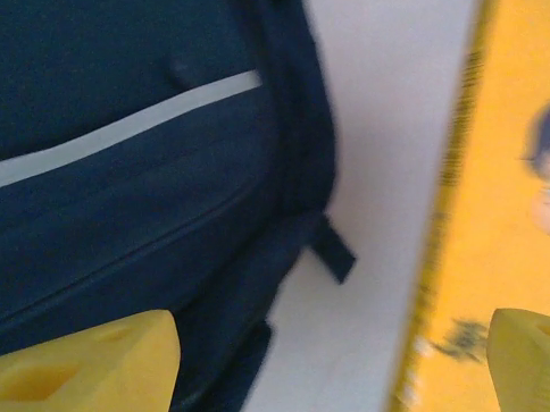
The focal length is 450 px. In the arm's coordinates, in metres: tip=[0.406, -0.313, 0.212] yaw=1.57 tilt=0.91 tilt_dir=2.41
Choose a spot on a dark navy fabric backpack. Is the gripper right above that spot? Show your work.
Dark navy fabric backpack: pixel (149, 141)
Going straight down, the gripper lands at: (146, 293)
Offset right in the picture ≈ -0.003 m
Offset up in the picture ≈ 0.064 m
Picture right, in the arm's axes = (cos(yaw), sin(yaw)) = (cos(1.57), sin(1.57)) = (0.001, 1.000)
Picture up, in the arm's axes = (-sin(yaw), cos(yaw)) = (-1.000, 0.001)
Move = offset right × picture right + offset up × picture up = -0.003 × (0.001, 1.000) + 0.064 × (-1.000, 0.001) = (-0.064, -0.003) m
Target = tip + move = (0.406, -0.313) + (-0.064, -0.003) = (0.342, -0.316) m
Length of the move = √((-0.064)² + (-0.003)²) = 0.064 m
Lined up (within 0.02 m)? 0.064 ≥ 0.02, so no
